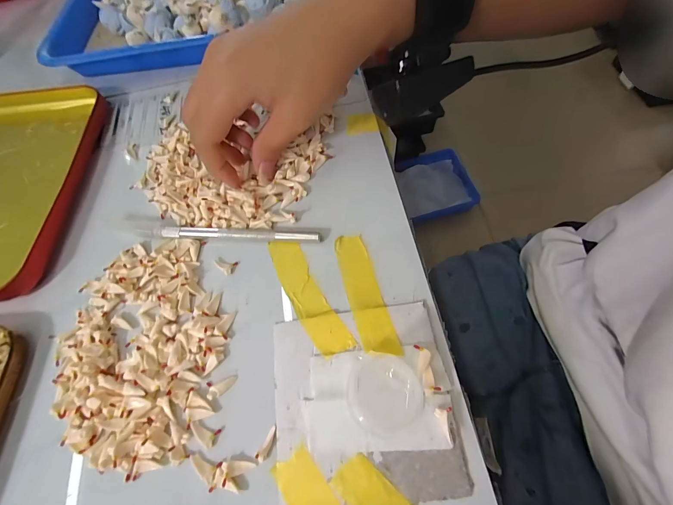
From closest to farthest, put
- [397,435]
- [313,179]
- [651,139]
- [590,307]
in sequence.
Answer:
[397,435]
[313,179]
[590,307]
[651,139]

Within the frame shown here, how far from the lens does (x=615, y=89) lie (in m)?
1.142

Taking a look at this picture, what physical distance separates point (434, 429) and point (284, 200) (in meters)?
0.166

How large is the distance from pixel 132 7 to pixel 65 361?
1.116 feet

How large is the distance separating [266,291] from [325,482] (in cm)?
10.6

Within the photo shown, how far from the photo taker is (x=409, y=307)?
0.183 meters

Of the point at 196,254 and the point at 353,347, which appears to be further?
the point at 196,254

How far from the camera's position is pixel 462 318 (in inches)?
12.91

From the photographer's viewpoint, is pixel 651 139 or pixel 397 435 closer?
pixel 397 435

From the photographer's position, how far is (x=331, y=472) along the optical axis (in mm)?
151

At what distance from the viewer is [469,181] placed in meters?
1.061

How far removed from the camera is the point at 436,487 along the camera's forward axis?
0.147 meters

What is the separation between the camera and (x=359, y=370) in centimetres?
16.8

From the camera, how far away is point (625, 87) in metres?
1.127

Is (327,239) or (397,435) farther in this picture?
(327,239)

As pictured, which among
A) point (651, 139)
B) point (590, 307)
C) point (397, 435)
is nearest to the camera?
point (397, 435)

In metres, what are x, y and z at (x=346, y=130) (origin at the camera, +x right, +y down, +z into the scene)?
(0.008, -0.097, 0.252)

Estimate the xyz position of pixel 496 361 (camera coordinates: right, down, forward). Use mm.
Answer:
(164, 111, 322)

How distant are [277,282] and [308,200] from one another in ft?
0.209

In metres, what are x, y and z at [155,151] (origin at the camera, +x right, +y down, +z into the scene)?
(-0.146, -0.081, 0.254)

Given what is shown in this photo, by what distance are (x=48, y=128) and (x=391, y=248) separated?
325 mm

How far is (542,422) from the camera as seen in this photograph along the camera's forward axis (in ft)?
0.895

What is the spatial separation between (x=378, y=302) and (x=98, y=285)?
0.184 metres
